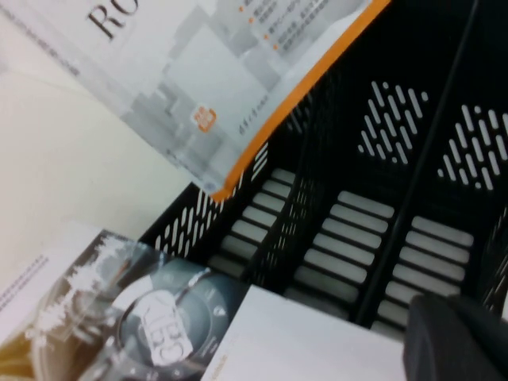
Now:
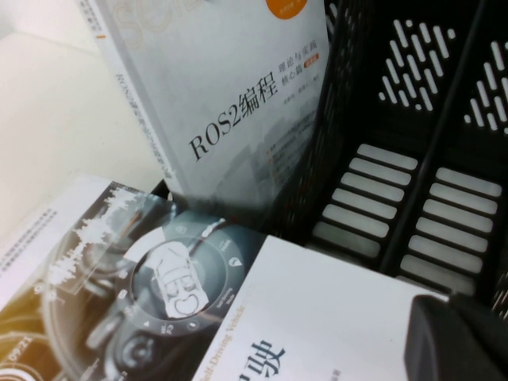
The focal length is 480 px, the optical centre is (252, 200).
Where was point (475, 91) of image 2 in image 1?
[447, 148]
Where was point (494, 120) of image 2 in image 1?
[465, 175]
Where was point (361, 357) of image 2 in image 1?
out of view
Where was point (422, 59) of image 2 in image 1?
[398, 118]
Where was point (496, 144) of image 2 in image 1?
[467, 198]
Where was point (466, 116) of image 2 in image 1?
[439, 170]
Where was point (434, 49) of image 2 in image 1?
[409, 109]
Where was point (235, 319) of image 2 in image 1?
[218, 368]
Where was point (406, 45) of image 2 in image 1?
[382, 104]
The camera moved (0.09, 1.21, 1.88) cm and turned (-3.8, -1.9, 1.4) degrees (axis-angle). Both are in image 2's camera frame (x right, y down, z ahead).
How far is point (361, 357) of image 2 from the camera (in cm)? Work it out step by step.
In image 1: out of view, so can't triangulate
Depth ≈ 22.8 cm
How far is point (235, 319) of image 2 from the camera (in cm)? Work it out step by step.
In image 1: (218, 368)
Lens distortion: small
Corrected for the turn = (218, 368) rotated by (3.8, 1.9, -1.4) degrees = (238, 333)
Shift in y = 333 − 319 = 14 px
Pixels from centre = 333 − 200 = 133 px
Depth = (focal length × move down − pixels from centre × move ahead) ÷ shift = (480 × 1.21 − 133 × 1.88) ÷ 14 = (580.8 − 250.04) ÷ 14 = 330.76 ÷ 14 = 23.6 cm
